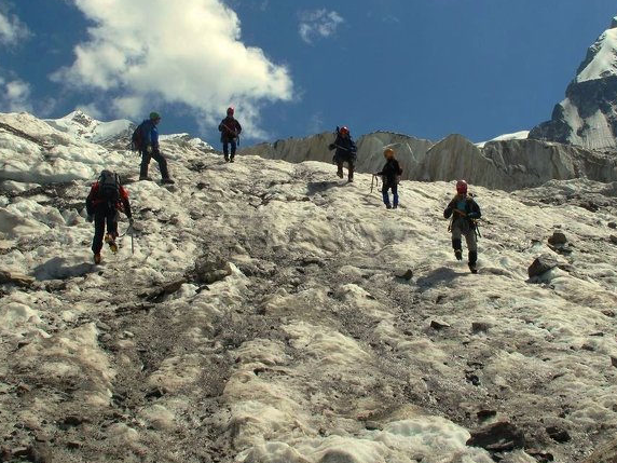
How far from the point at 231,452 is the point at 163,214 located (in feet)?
33.8

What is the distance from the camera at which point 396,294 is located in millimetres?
13844

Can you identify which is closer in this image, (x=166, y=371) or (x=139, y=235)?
(x=166, y=371)

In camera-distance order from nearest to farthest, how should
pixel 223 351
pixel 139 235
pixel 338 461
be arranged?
pixel 338 461 < pixel 223 351 < pixel 139 235

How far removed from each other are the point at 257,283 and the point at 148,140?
23.0ft

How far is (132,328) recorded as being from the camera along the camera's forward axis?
38.4ft

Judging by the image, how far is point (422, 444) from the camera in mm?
7981

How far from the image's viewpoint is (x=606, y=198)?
28.9 meters

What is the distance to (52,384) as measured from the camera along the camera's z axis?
965 cm

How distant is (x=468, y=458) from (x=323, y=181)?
15.7 meters

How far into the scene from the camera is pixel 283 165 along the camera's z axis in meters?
25.7

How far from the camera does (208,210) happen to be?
18.5 m

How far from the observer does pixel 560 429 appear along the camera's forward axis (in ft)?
27.0

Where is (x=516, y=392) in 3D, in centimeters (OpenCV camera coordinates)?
(267, 206, 950)

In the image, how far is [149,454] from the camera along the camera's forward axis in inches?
324

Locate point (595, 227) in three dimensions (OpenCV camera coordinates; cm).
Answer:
(807, -12, 2041)

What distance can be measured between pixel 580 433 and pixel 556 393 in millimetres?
1095

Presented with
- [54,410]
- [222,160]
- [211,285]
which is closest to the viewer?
[54,410]

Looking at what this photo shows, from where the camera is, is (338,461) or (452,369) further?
(452,369)

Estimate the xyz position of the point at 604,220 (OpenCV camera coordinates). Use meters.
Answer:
(8.82, -0.32, 21.61)

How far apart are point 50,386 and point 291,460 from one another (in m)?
3.63

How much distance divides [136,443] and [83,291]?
17.1 feet
